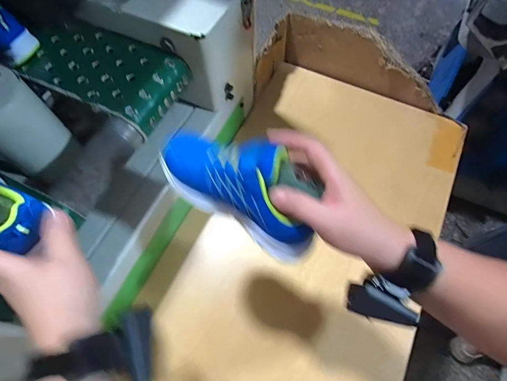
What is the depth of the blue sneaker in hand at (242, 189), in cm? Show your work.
Edge pixels: (164, 146), (312, 243)
Physical size: about 19.1 cm
Size in the image = sqrt((312 - 164)^2 + (243 - 146)^2) = 177 px
Focal length: about 310 px
Depth = focal length * physical size / size in the image = 310 * 19.1 / 177 = 33.5 cm
